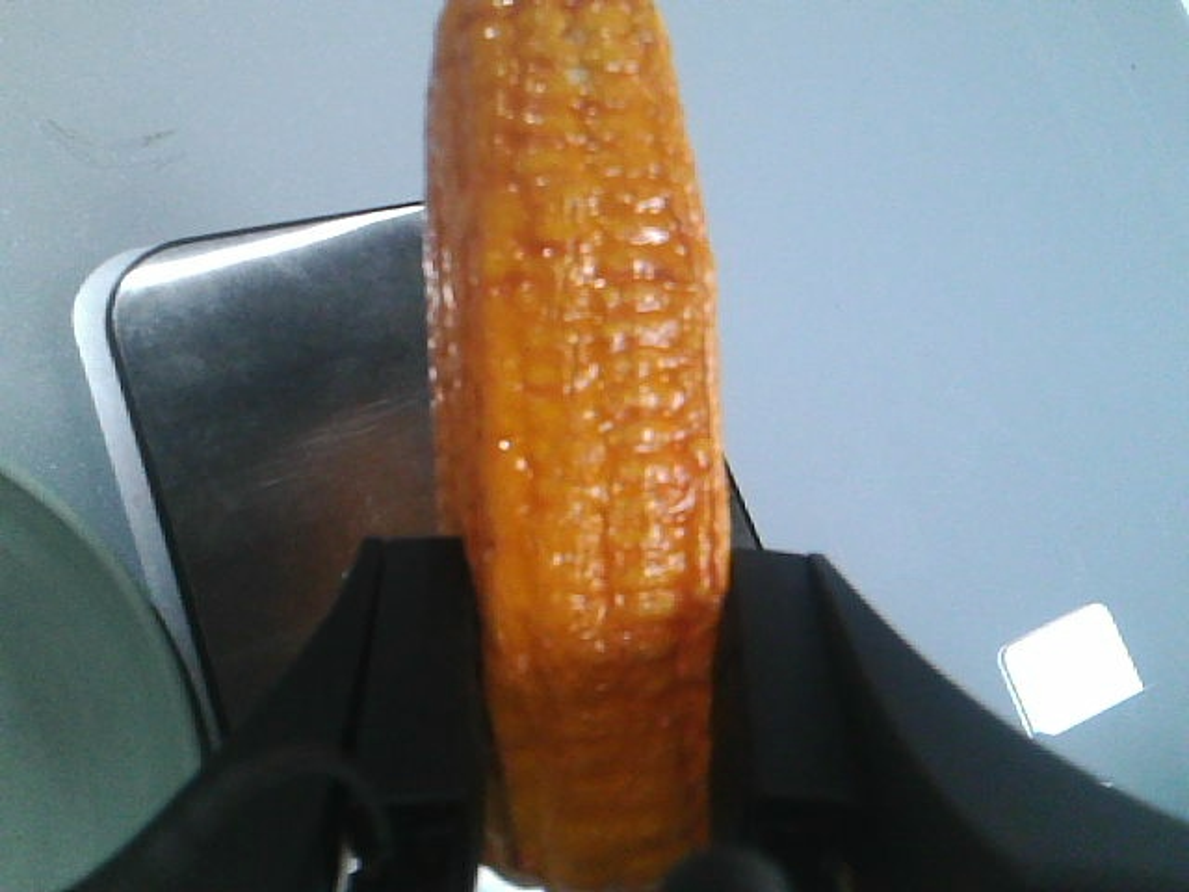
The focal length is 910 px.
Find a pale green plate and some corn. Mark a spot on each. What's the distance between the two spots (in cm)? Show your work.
Pale green plate: at (101, 742), depth ~ 19.5 cm
Corn: at (571, 268), depth ~ 10.1 cm
Gap across the image ~ 13.4 cm
Depth gap = 19.5 - 10.1 = 9.4 cm
Total distance = sqrt(gap across the image**2 + depth gap**2) = sqrt(13.4**2 + 9.4**2) = 16.4 cm
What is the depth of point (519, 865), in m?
0.10
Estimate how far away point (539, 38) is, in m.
0.11
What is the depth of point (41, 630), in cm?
19.8
